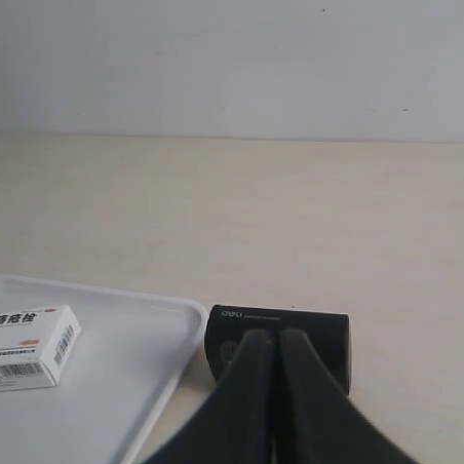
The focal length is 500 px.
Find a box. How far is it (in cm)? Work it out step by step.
Location: (14, 349)
Edges: (8, 312), (15, 389)
Size in pixels = sqrt((15 - 8)**2 + (389 - 312)**2) = 77 px
Physical size ~ 6.4 cm
Depth = focal length * physical size / size in pixels = 500 * 6.4 / 77 = 41.6 cm
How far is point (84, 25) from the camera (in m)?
0.667
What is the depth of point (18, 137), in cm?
83.5
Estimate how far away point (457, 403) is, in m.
0.340
